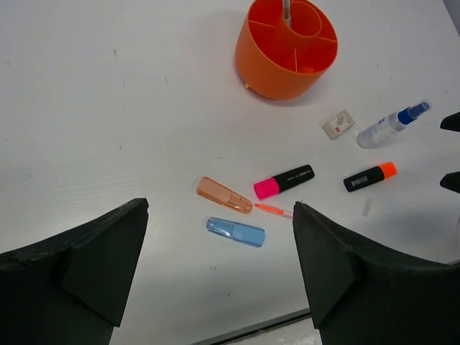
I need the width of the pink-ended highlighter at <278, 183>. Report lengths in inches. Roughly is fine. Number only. 1
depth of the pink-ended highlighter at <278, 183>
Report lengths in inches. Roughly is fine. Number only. 17
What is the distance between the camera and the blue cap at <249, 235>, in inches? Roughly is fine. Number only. 16
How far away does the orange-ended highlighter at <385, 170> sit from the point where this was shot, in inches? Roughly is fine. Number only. 19
